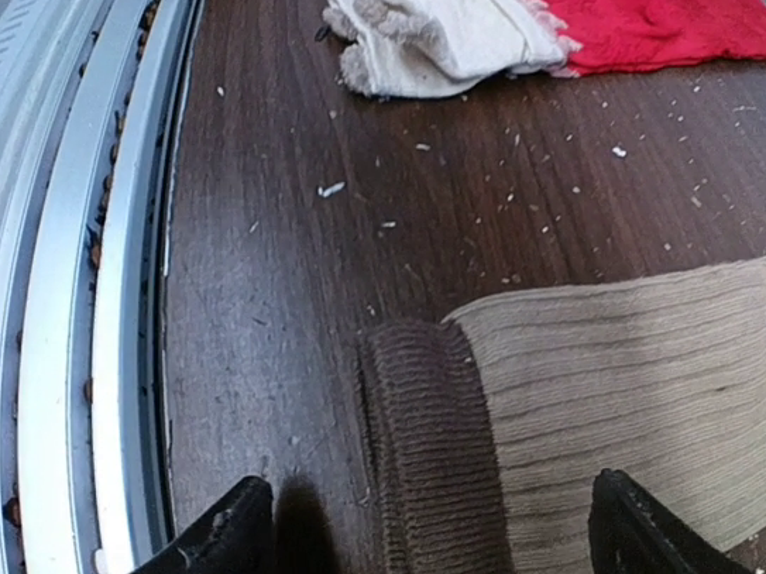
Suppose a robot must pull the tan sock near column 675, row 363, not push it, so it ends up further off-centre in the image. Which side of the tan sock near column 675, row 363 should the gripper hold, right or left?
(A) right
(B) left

A

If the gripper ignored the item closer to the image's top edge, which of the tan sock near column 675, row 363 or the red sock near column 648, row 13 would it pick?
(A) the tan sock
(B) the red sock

A

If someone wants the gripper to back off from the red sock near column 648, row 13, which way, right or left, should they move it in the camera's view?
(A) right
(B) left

B

